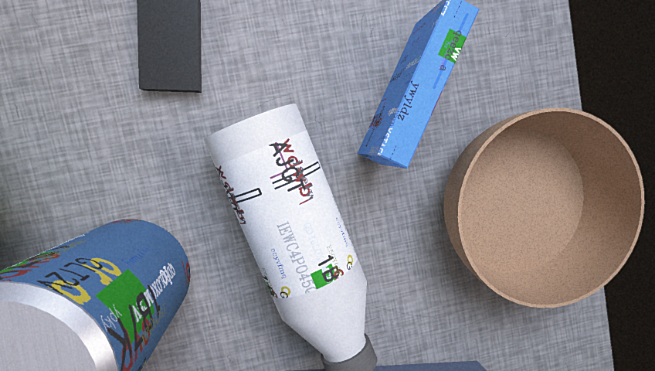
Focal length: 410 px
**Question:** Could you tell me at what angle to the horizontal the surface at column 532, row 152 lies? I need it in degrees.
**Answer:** 0 deg

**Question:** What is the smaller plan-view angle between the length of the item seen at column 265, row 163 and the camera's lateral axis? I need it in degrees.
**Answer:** 68 deg

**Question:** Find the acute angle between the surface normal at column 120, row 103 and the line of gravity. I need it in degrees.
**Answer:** 0 deg

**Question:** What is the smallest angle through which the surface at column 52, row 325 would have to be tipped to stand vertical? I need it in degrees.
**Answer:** 90 deg

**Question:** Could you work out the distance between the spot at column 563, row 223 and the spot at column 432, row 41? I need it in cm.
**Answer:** 15.8 cm

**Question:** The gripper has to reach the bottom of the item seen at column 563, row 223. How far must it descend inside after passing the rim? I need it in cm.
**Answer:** 3.6 cm

